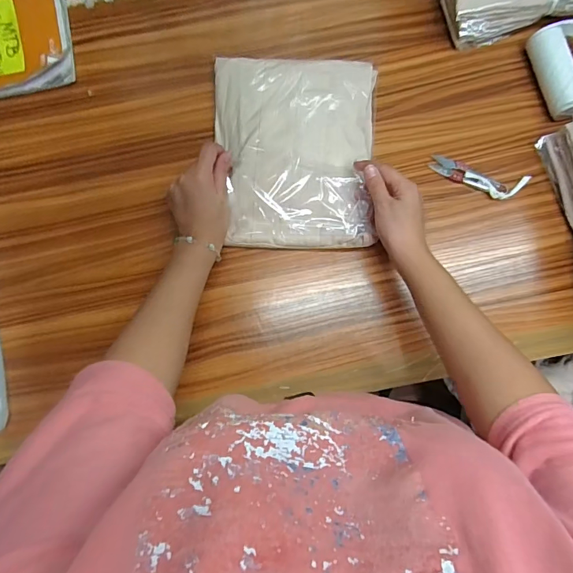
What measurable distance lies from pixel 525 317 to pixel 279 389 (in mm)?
320

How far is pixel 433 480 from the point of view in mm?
228

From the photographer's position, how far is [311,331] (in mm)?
522

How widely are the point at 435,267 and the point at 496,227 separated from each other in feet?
0.563

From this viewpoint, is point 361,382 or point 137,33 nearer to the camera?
point 361,382

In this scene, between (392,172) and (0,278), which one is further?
(0,278)

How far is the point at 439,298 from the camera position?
0.410 m

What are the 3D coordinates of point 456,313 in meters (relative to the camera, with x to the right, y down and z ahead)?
(0.163, 0.026, 0.400)

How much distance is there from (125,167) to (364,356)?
0.409 meters

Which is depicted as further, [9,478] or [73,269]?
[73,269]

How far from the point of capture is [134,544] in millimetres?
186

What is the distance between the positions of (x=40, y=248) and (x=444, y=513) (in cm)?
54.9

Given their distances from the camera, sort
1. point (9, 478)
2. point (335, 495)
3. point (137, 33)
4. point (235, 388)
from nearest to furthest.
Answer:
point (335, 495) → point (9, 478) → point (235, 388) → point (137, 33)

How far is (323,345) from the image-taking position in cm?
52.0

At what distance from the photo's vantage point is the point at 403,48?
578 millimetres

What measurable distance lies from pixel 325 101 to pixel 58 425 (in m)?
0.453

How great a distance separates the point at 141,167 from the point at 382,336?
0.395 meters

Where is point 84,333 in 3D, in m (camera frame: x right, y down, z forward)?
(-0.262, 0.061, 0.542)

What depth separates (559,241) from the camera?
1.759 ft

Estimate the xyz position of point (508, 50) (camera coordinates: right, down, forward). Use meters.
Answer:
(0.299, -0.319, 0.563)

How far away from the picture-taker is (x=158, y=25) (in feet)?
1.914

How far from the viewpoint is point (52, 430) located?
30.4 cm

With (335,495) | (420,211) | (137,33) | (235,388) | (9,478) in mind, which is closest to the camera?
(335,495)
